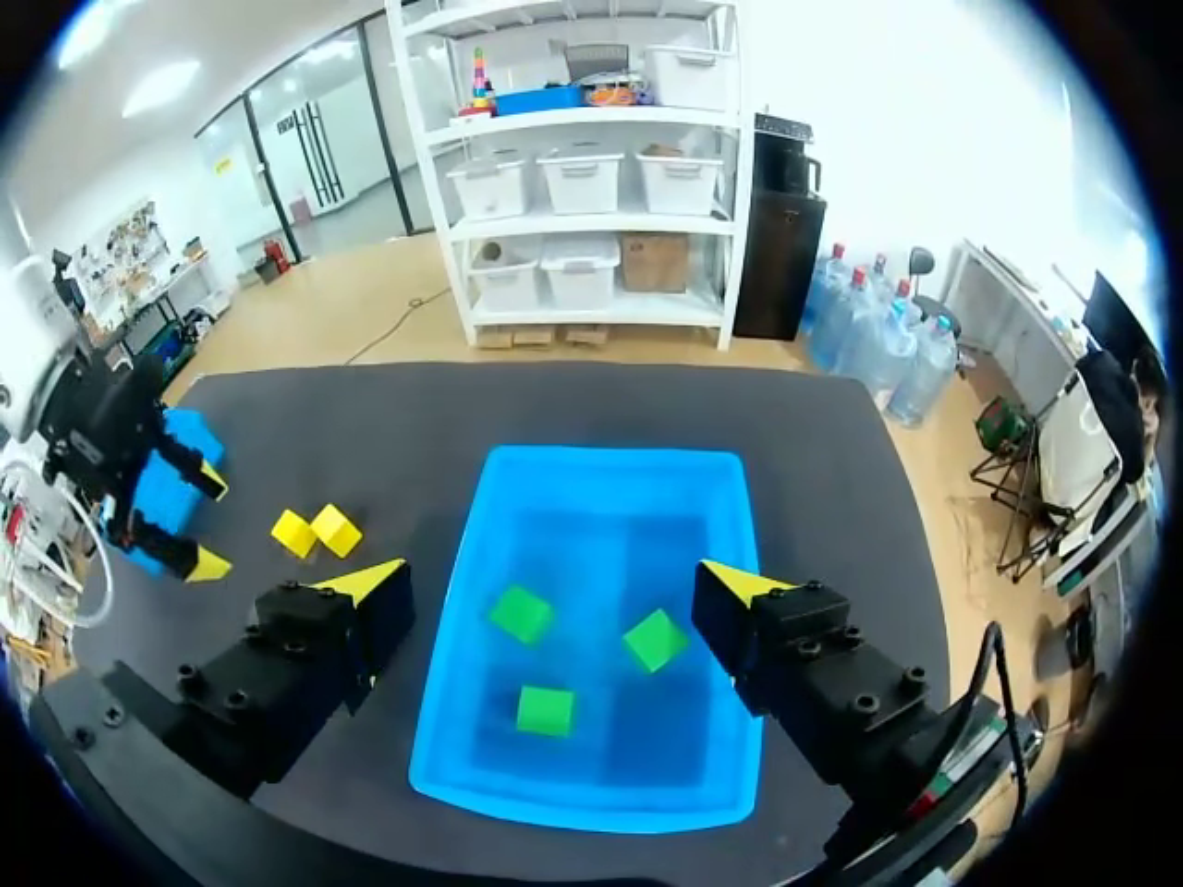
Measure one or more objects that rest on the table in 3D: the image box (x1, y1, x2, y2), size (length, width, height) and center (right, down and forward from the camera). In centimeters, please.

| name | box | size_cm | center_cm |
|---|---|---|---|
| yellow cube | [312, 504, 362, 558] | [3.6, 3.1, 3.0] | [-21.8, 8.0, 28.3] |
| yellow cube | [272, 510, 316, 558] | [3.6, 3.1, 2.8] | [-26.9, 8.9, 28.0] |

